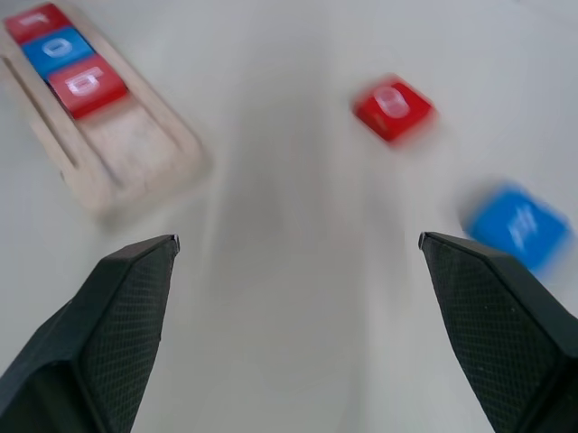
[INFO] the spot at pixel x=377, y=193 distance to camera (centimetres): 16.4
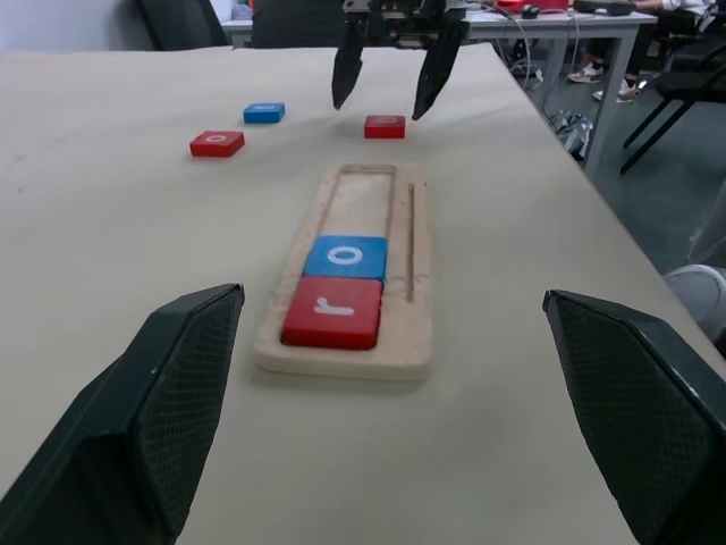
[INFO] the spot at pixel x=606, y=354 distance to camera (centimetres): 7.8
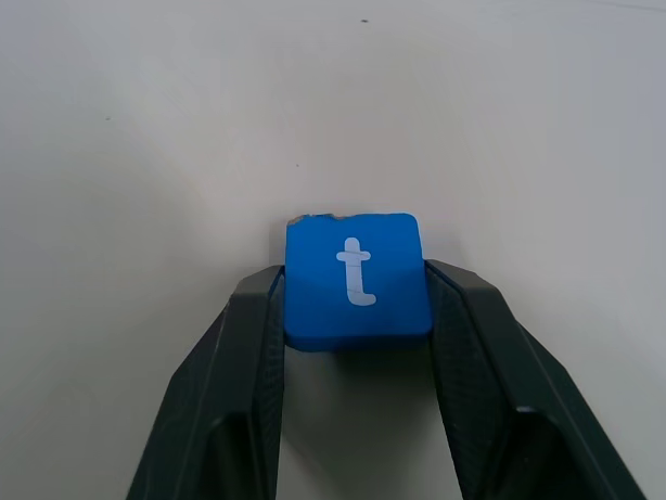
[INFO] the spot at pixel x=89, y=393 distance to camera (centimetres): 8.8
